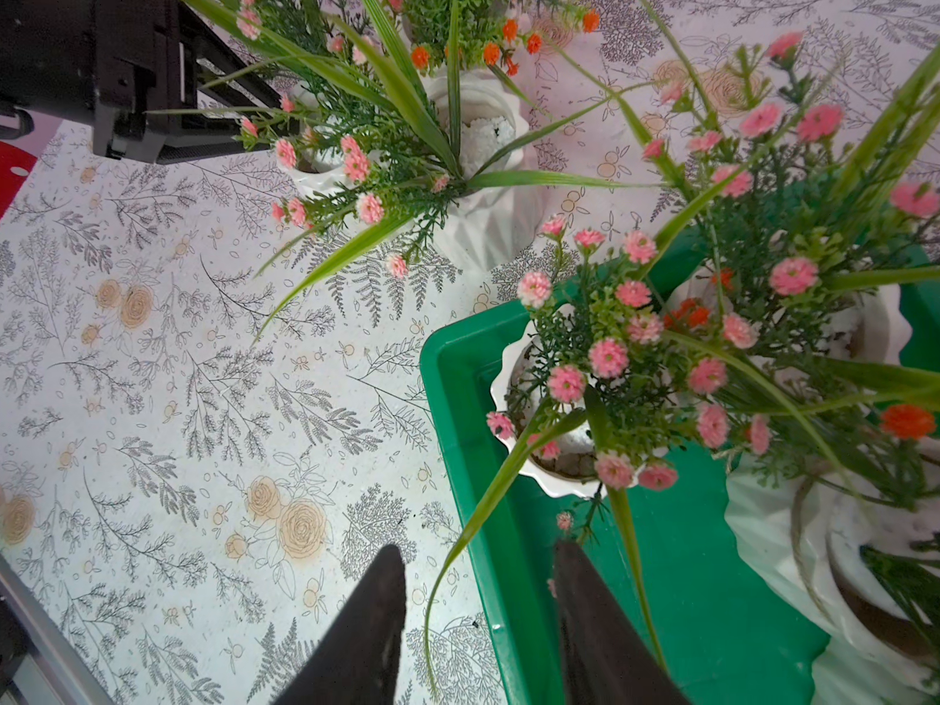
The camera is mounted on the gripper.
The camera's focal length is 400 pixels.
My fingers reach the potted gypsophila at <433, 184> once I move 2 centimeters left, 7 centimeters up and 15 centimeters forward.
In this image, the leaf-print table cover at <187, 476> sits on the gripper's left.
